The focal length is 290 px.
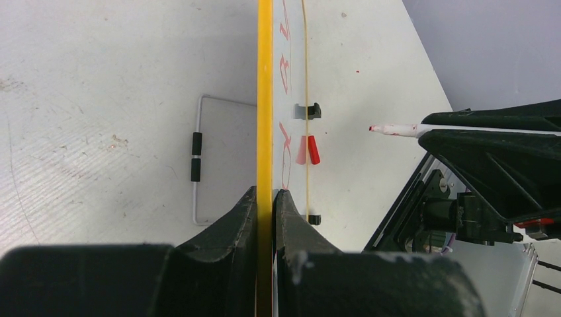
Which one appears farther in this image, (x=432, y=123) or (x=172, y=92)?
(x=172, y=92)

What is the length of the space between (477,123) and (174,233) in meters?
0.292

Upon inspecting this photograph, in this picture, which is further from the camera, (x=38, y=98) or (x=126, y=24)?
(x=126, y=24)

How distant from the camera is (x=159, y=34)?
12.41 inches

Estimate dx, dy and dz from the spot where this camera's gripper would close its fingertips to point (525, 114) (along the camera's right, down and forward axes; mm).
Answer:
(151, -45, 18)

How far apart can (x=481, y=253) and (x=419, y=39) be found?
0.528 meters

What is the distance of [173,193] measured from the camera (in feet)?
1.027

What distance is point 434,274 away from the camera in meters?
0.032

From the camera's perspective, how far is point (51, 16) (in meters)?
0.263

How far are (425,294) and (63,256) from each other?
0.042 meters

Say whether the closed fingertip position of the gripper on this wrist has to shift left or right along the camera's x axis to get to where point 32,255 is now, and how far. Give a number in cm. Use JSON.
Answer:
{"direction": "left", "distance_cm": 2.4}

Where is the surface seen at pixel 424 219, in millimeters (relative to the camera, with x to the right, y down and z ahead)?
(277, 109, 541)

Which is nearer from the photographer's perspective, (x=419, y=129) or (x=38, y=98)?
(x=419, y=129)

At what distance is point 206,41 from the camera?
0.344 m

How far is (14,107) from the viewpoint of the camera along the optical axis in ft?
0.804

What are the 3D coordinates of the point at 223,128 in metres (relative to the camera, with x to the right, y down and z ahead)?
(-0.068, -0.041, 0.349)

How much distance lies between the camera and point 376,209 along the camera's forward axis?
1.619 feet

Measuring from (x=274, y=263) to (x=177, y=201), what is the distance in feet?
0.975

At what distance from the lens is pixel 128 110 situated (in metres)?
0.294

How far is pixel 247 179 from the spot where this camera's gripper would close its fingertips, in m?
0.216

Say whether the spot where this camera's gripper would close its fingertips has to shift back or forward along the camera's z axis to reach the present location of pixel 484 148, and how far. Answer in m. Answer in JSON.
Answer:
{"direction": "forward", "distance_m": 0.019}

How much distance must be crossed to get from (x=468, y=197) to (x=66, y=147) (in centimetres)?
55.0

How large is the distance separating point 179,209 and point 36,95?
16.7 centimetres

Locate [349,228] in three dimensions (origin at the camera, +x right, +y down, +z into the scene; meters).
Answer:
(0.113, 0.105, 0.456)

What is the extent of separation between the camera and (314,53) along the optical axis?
1.439ft

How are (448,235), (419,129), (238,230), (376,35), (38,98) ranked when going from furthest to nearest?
1. (448,235)
2. (376,35)
3. (38,98)
4. (419,129)
5. (238,230)

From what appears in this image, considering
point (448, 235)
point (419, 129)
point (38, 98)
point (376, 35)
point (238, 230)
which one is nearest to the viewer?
point (238, 230)
